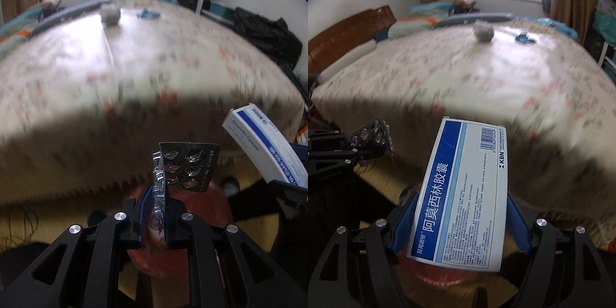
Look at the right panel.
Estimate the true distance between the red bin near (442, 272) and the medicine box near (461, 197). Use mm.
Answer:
About 377 mm.
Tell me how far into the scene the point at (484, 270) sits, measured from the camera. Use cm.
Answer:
About 7.1 cm.
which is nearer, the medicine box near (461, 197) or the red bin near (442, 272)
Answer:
The medicine box.
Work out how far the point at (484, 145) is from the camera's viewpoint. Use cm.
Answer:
About 12.8 cm.
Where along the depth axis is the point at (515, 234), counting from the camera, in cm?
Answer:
About 7.8 cm.
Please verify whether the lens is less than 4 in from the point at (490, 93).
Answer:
No.
